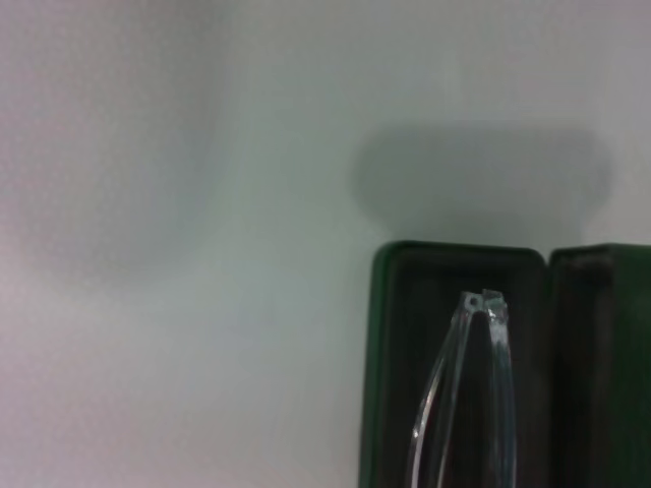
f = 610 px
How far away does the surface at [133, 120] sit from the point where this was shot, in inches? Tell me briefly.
From where the picture was taken, the surface at [133, 120] is about 8.0 inches away.

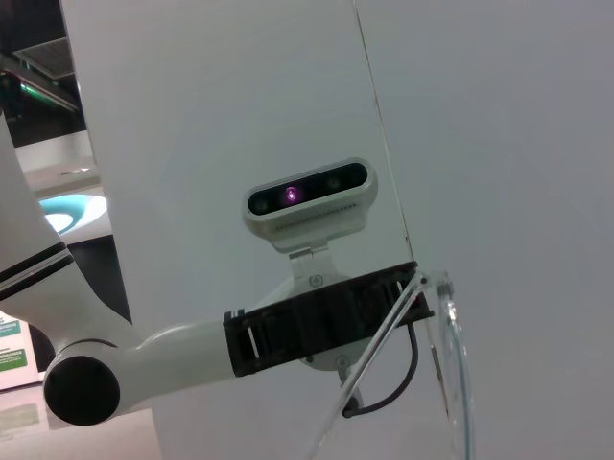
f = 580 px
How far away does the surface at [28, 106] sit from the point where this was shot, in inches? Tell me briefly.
From where the picture was taken, the surface at [28, 106] is about 134.7 inches away.

